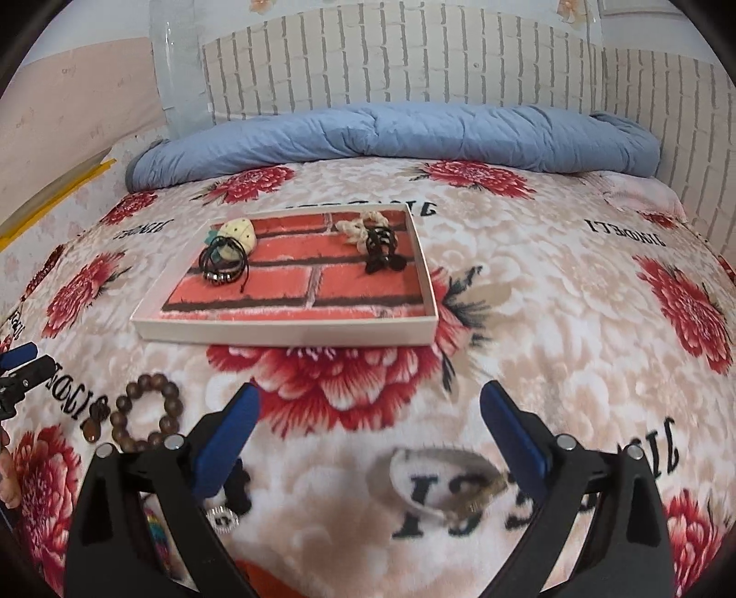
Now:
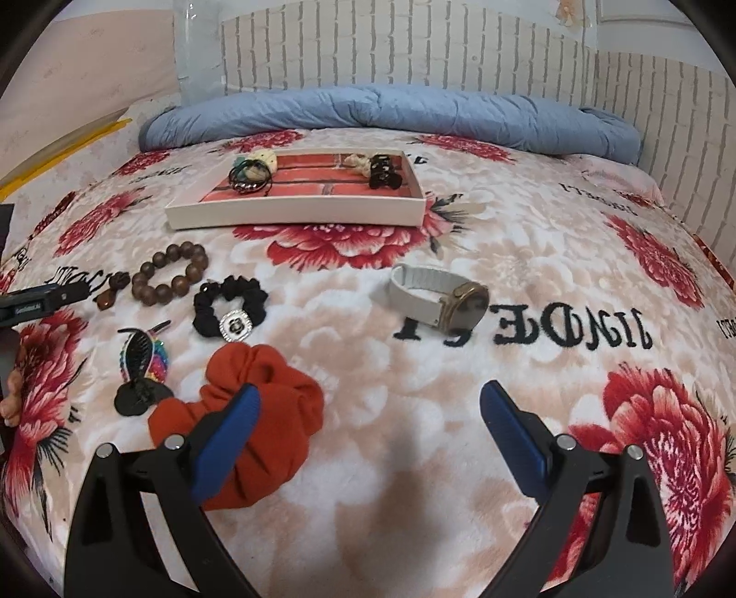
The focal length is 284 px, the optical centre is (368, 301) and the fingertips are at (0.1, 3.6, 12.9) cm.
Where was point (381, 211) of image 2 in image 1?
[380, 335]
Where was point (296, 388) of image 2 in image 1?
out of view
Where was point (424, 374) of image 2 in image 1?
[423, 575]
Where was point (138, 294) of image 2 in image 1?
[119, 442]
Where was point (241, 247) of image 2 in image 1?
[217, 383]
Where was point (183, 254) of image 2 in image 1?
[156, 387]
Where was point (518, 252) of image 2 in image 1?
[549, 370]
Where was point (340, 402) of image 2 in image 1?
out of view
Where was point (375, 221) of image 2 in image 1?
[374, 342]
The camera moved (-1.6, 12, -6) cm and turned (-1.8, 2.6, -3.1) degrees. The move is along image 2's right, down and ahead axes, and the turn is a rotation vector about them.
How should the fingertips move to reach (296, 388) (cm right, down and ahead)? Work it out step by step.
Match in image 1: out of view, so can't triangulate
Estimated depth ≈ 13.1 cm
Right of the camera ≈ -3.5 cm
Down from the camera ≈ 4.2 cm
Offset = (right, down, depth) - fingertips = (-3.5, 4.2, 13.1) - (0.1, 3.6, 12.9) = (-3.6, 0.6, 0.2) cm
Would the fingertips close on that exact spot? maybe
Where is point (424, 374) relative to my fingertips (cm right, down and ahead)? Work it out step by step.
Match in image 1: (423, 575)
Lens distortion: too large to triangulate
Estimated depth ≈ 17.4 cm
Right of the camera = (x - centre x) × depth / focal length = (424 - 368) × 17.4 / 284 = 3.4 cm
Down from the camera = (y - centre y) × depth / focal length = (374 - 301) × 17.4 / 284 = 4.5 cm
Offset = (right, down, depth) - fingertips = (3.4, 4.5, 17.4) - (0.1, 3.6, 12.9) = (3.3, 0.9, 4.5) cm
Would the fingertips close on that exact spot? no
